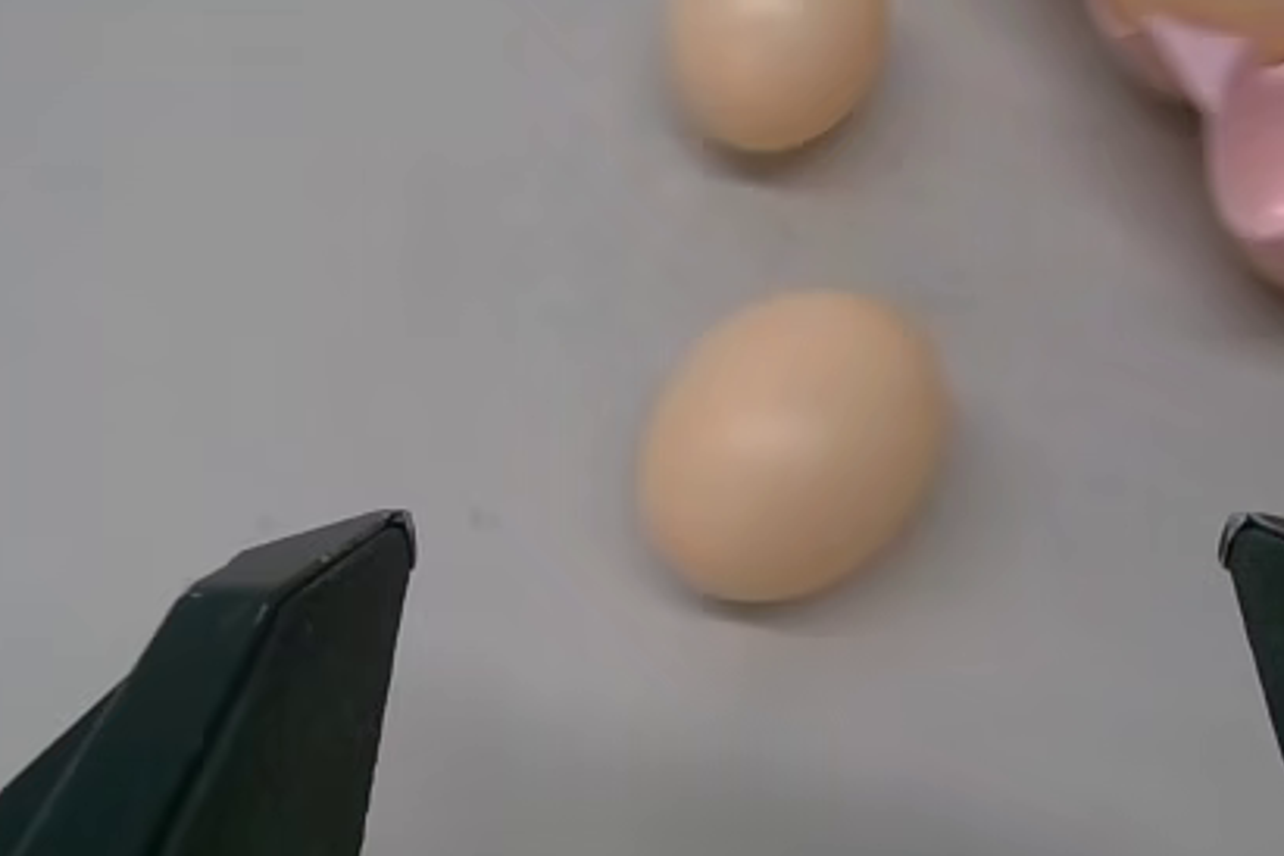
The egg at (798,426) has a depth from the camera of 15.8 centimeters.
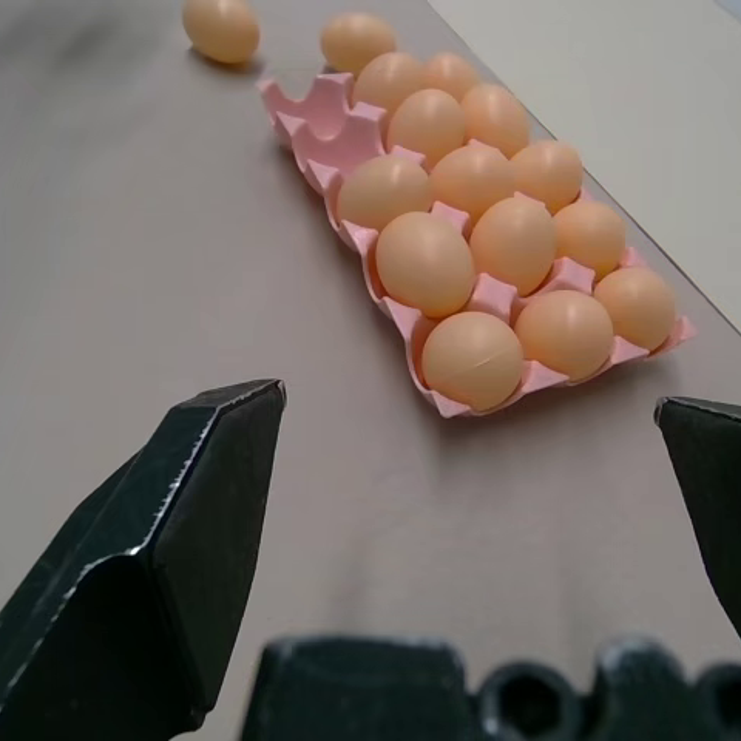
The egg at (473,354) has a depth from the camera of 22.8 centimeters.
